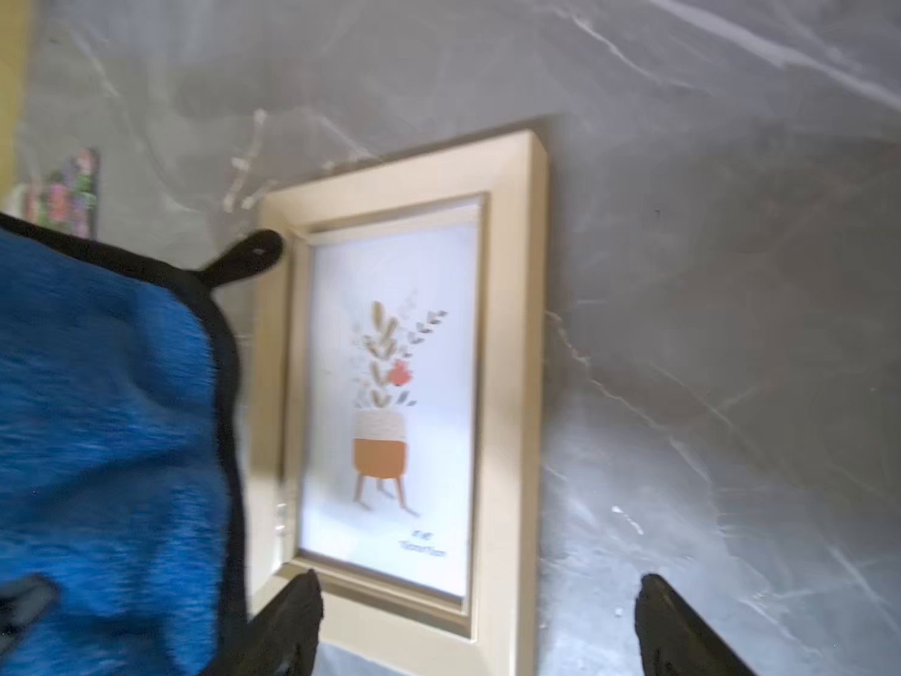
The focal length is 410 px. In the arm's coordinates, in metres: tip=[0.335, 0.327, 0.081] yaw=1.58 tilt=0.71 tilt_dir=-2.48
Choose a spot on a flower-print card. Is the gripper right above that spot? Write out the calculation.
Flower-print card: pixel (385, 517)
Going straight down, the gripper lands at: (548, 516)
Gap right in the image ≈ -0.077 m
Gap up in the image ≈ -0.010 m
Image right, in the arm's axes = (cos(yaw), sin(yaw)) = (cos(1.58), sin(1.58)) = (-0.009, 1.000)
Image up, in the arm's axes = (-sin(yaw), cos(yaw)) = (-1.000, -0.009)
Move = gap right * image right + gap up * image up = -0.077 * (-0.009, 1.000) + (-0.010) * (-1.000, -0.009) = (0.011, -0.077) m
New position = tip + move = (0.335, 0.327) + (0.011, -0.077) = (0.346, 0.250) m
Length of the move = sqrt(0.011^2 + (-0.077)^2) = 0.078 m
Lined up (within 0.02 m)? 0.078 >= 0.02, so no
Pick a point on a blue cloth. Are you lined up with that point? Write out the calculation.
Blue cloth: pixel (47, 449)
Going straight down, the gripper lands at: (548, 516)
Gap right in the image ≈ -0.115 m
Gap up in the image ≈ 0.028 m
Image right, in the arm's axes = (cos(yaw), sin(yaw)) = (cos(1.58), sin(1.58)) = (-0.009, 1.000)
Image up, in the arm's axes = (-sin(yaw), cos(yaw)) = (-1.000, -0.009)
Move = gap right * image right + gap up * image up = -0.115 * (-0.009, 1.000) + 0.028 * (-1.000, -0.009) = (-0.027, -0.115) m
New position = tip + move = (0.335, 0.327) + (-0.027, -0.115) = (0.308, 0.212) m
Length of the move = sqrt((-0.027)^2 + (-0.115)^2) = 0.118 m
Lined up (within 0.02 m)? 0.118 >= 0.02, so no
